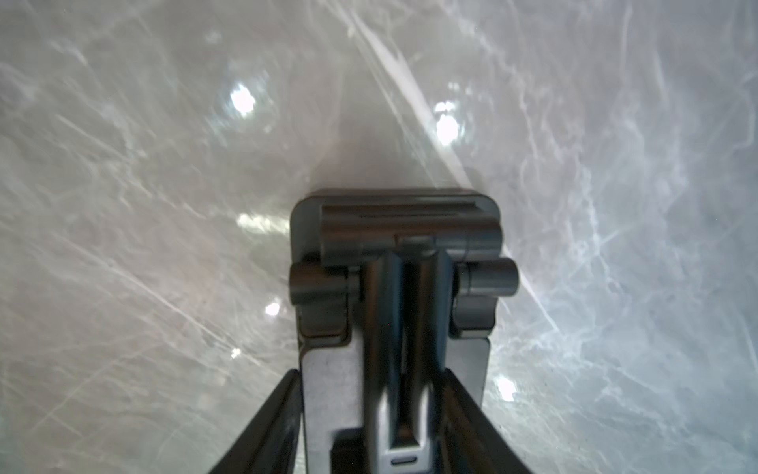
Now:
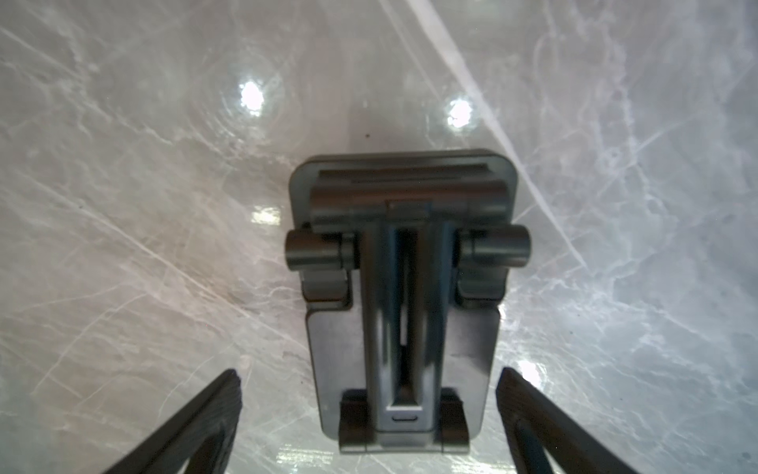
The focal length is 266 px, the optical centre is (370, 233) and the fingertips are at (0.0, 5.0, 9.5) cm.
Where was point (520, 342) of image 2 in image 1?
[503, 391]
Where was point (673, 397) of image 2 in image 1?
[629, 439]
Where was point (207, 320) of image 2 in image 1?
[219, 368]
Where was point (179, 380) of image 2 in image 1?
[185, 421]
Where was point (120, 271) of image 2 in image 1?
[140, 322]
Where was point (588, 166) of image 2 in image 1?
[562, 253]
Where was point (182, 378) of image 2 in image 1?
[188, 419]
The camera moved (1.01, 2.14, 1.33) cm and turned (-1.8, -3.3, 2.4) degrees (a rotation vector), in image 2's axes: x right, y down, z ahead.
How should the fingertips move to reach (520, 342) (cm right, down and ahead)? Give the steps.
In image 1: (503, 391)
Lens distortion: small, but non-square pixels can throw off triangulation
Estimated depth ≈ 11.3 cm
Right of the camera ≈ 6.4 cm
Down from the camera ≈ 4.4 cm
From the fingertips = (right, down, depth) − fingertips = (6.4, 4.4, 11.3) − (0.0, 5.0, 9.5) = (6.4, -0.6, 1.8) cm
Between the fingers? no
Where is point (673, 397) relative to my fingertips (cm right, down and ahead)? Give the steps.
In image 1: (629, 439)
Lens distortion: small, but non-square pixels can throw off triangulation
Estimated depth ≈ 12.3 cm
Right of the camera ≈ 14.1 cm
Down from the camera ≈ 7.2 cm
From the fingertips = (right, down, depth) − fingertips = (14.1, 7.2, 12.3) − (0.0, 5.0, 9.5) = (14.1, 2.2, 2.8) cm
Between the fingers? no
